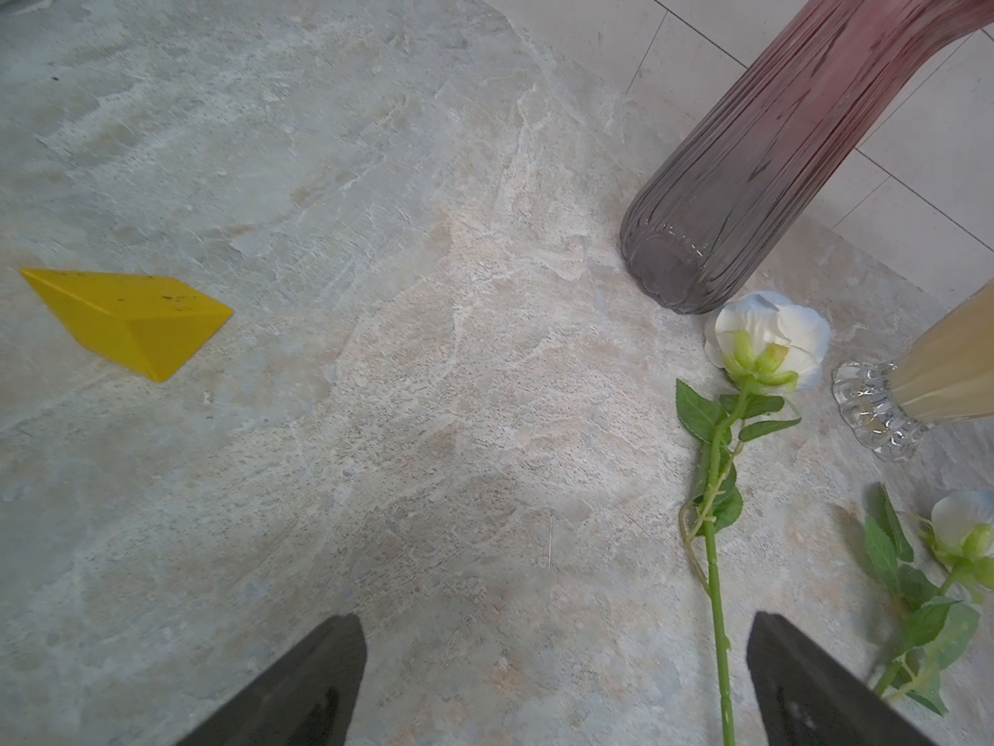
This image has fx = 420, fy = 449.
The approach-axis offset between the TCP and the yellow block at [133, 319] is 7.0 cm.
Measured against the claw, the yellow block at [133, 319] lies left.
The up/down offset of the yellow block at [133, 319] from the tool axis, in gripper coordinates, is 4.6 cm up.
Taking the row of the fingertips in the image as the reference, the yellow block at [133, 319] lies above it.
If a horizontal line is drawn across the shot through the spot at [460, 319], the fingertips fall below it.
